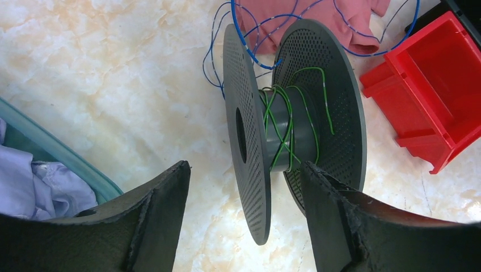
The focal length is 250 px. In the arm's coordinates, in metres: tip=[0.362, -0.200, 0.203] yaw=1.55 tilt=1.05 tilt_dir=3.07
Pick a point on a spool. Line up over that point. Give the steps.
Spool: at (309, 47)
Going straight down, the gripper lands at: (233, 174)
Gap right in the picture ~ 0.057 m
Gap up in the picture ~ 0.101 m
Picture right, in the arm's axes = (cos(yaw), sin(yaw)) = (cos(1.55), sin(1.55)) = (0.021, 1.000)
Picture up, in the arm's axes = (-sin(yaw), cos(yaw)) = (-1.000, 0.021)
Move = gap right * picture right + gap up * picture up = 0.057 * (0.021, 1.000) + 0.101 * (-1.000, 0.021) = (-0.100, 0.059) m
Goal = tip + move = (0.362, -0.200) + (-0.100, 0.059) = (0.262, -0.141) m
Length of the move = sqrt((-0.100)**2 + 0.059**2) = 0.116 m
Lined up before moving (within 0.02 m)? 0.116 >= 0.02, so no
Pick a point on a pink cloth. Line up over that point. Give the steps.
Pink cloth: at (365, 46)
Going straight down, the gripper lands at: (233, 174)
Gap right in the picture ~ 0.192 m
Gap up in the picture ~ 0.187 m
Picture right, in the arm's axes = (cos(yaw), sin(yaw)) = (cos(1.55), sin(1.55)) = (0.021, 1.000)
Picture up, in the arm's axes = (-sin(yaw), cos(yaw)) = (-1.000, 0.021)
Move = gap right * picture right + gap up * picture up = 0.192 * (0.021, 1.000) + 0.187 * (-1.000, 0.021) = (-0.183, 0.196) m
Goal = tip + move = (0.362, -0.200) + (-0.183, 0.196) = (0.179, -0.004) m
Length of the move = sqrt((-0.183)**2 + 0.196**2) = 0.268 m
Lined up before moving (within 0.02 m)? 0.268 >= 0.02, so no
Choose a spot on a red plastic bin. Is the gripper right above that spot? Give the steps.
Red plastic bin: at (436, 56)
Going straight down, the gripper lands at: (233, 174)
Gap right in the picture ~ 0.296 m
Gap up in the picture ~ 0.171 m
Picture right, in the arm's axes = (cos(yaw), sin(yaw)) = (cos(1.55), sin(1.55)) = (0.021, 1.000)
Picture up, in the arm's axes = (-sin(yaw), cos(yaw)) = (-1.000, 0.021)
Move = gap right * picture right + gap up * picture up = 0.296 * (0.021, 1.000) + 0.171 * (-1.000, 0.021) = (-0.165, 0.300) m
Goal = tip + move = (0.362, -0.200) + (-0.165, 0.300) = (0.197, 0.100) m
Length of the move = sqrt((-0.165)**2 + 0.300**2) = 0.342 m
Lined up (within 0.02 m)? 0.342 >= 0.02, so no
